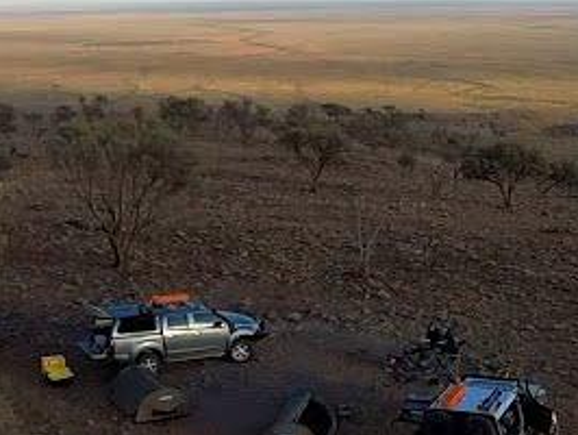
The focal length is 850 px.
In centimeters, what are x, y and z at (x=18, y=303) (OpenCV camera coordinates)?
(-541, 170, 1713)

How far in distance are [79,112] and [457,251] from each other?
3767 cm

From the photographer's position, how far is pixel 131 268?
19281mm

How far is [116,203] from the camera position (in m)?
21.7

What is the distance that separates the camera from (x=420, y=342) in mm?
15486

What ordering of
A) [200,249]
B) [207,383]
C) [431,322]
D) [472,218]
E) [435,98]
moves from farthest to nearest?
1. [435,98]
2. [472,218]
3. [200,249]
4. [431,322]
5. [207,383]

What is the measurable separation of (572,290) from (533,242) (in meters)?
3.66

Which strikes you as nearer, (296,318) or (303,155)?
(296,318)

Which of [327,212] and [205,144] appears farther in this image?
[205,144]

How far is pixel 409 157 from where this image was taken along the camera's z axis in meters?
33.6

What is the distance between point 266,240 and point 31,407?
9.35 meters

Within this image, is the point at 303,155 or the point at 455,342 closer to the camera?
the point at 455,342

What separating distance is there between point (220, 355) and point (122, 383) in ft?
6.97

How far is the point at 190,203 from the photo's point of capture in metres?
24.6

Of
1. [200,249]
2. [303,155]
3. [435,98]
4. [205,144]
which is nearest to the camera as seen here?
[200,249]

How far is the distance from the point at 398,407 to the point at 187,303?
13.1ft

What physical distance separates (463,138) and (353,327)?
101 feet

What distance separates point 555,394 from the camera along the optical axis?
13.6 meters

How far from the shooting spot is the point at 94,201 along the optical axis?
2274 cm

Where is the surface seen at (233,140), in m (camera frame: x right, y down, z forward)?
(-2.60, -3.61, 39.75)

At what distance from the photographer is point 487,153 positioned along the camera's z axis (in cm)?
2885

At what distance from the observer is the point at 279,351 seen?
1528cm

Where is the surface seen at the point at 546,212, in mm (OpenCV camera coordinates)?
(7511, -212, 25696)
